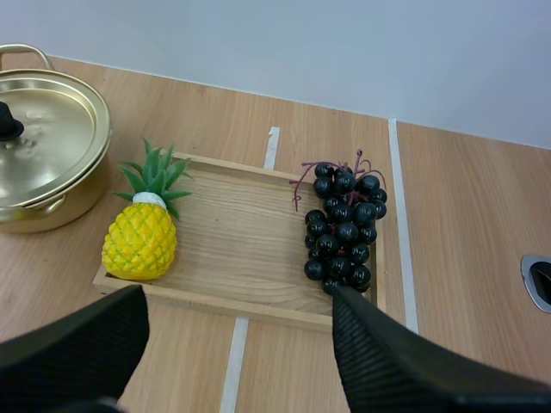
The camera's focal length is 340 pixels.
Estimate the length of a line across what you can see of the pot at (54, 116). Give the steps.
True span ≈ 16.2 cm
Opposite edges: (55, 70), (55, 227)
Span in the image = 227 − 70 = 157 px
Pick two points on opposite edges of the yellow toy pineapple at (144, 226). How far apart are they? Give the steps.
True span ≈ 11.8 cm
Opposite edges: (132, 279), (161, 156)
Span in the image = √((161 − 132)² + (279 − 156)²) = 126 px
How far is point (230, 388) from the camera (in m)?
0.28
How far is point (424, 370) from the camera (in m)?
0.06
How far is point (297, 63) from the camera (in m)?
0.42
